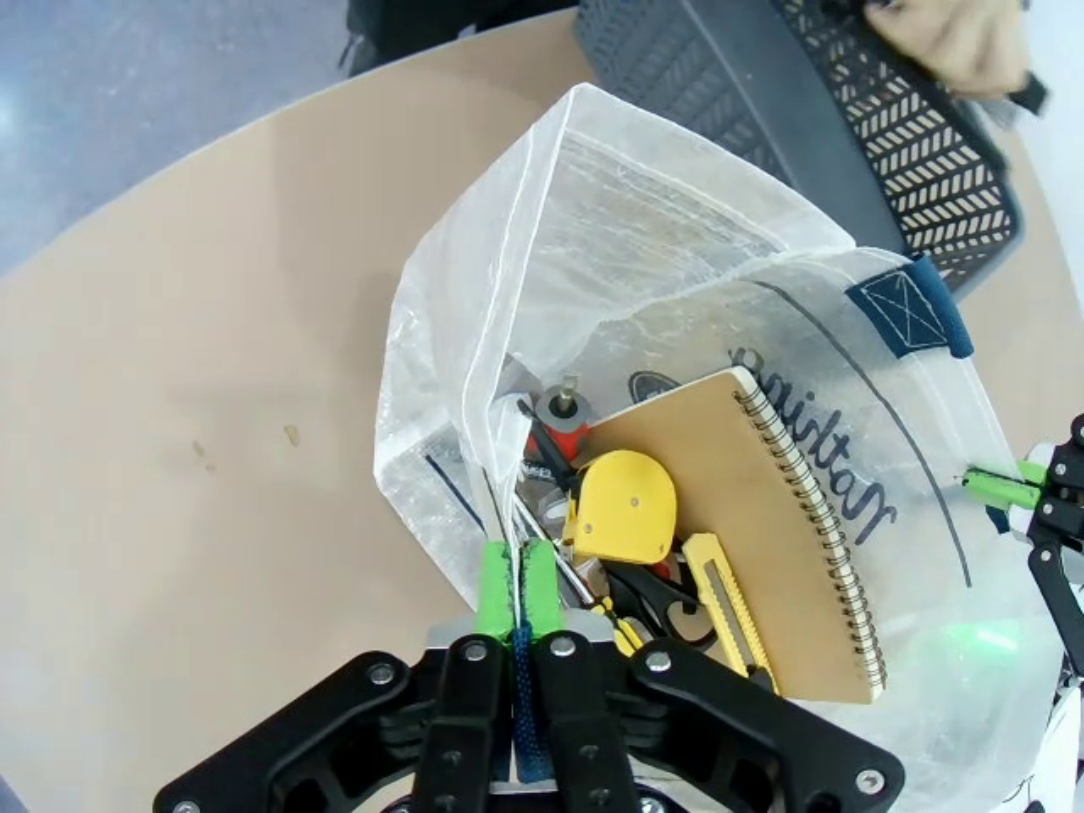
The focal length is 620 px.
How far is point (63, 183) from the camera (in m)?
1.05
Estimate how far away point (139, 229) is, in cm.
31.8
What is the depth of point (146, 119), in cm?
110.3
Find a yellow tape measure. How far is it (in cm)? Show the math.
Pixel: (624, 508)
Opposite edges: (617, 561), (628, 450)
Apparent span = sqrt((628 - 617)^2 + (561 - 450)^2) = 112 px
True span ≈ 5.9 cm
Distance = focal length * true span / apparent span = 620 * 5.9 / 112 = 32.7 cm
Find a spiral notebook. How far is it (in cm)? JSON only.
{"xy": [763, 525], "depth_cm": 29.6}
